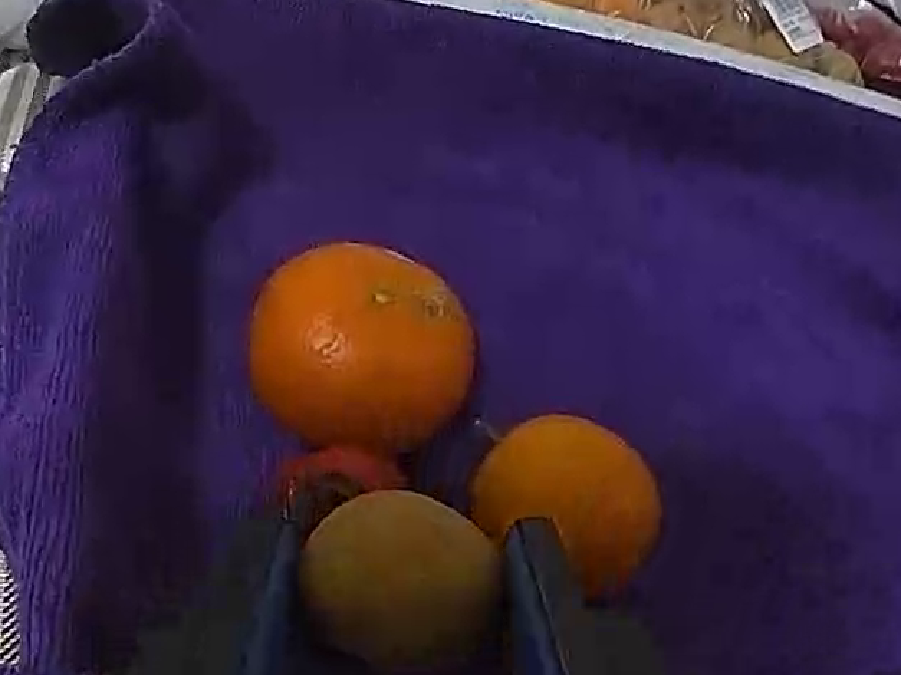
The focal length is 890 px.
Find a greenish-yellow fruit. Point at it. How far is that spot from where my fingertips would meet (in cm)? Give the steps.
Where the fingertips would meet: at (393, 546), depth ≈ 13.1 cm
Greenish-yellow fruit: at (398, 580), depth ≈ 10.9 cm
Forward = object depth - fingertip depth = 10.9 - 13.1 = -2.2 cm
Right of the fingertips ≈ 0.1 cm
Down from the fingertips ≈ -0.1 cm
Total distance = √(forward² + right² + down²) = √((-2.2)² + 0.1² + (-0.1)²) = 2.2 cm
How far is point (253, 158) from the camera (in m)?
0.220
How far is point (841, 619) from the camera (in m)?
0.164
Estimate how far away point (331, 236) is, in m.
0.211
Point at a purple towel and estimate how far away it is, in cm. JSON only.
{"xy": [700, 243], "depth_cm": 24.6}
